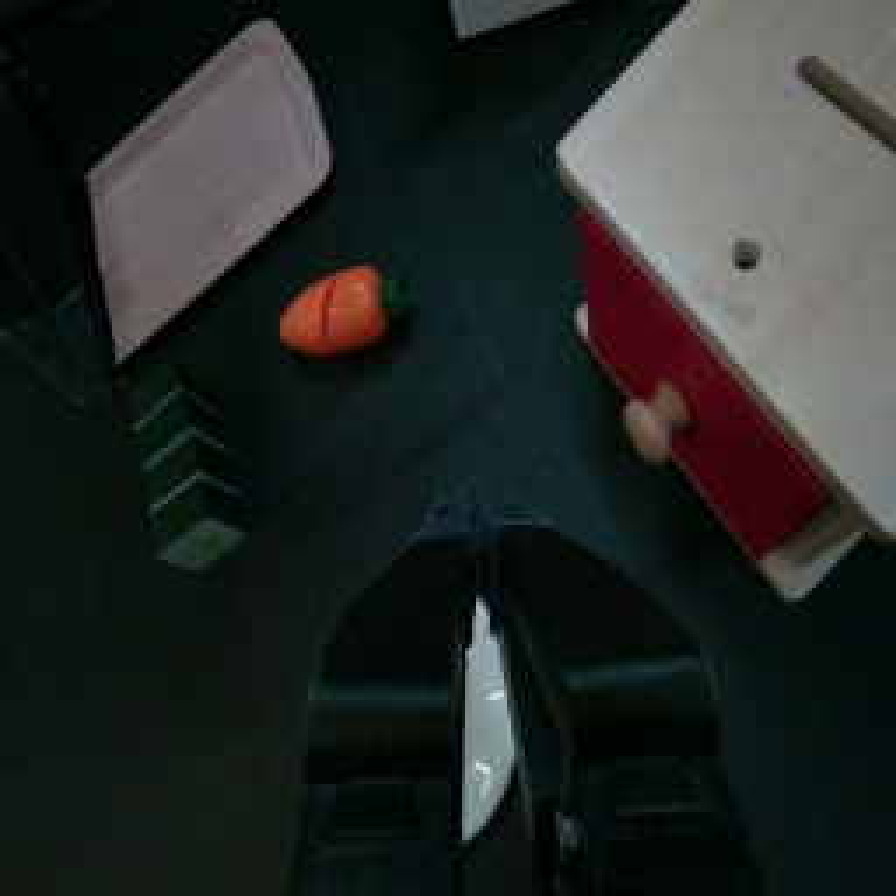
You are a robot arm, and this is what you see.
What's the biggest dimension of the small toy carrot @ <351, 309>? 8.0 cm
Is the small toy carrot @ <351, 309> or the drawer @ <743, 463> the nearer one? the drawer
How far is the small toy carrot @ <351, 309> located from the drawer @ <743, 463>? 21.5 cm
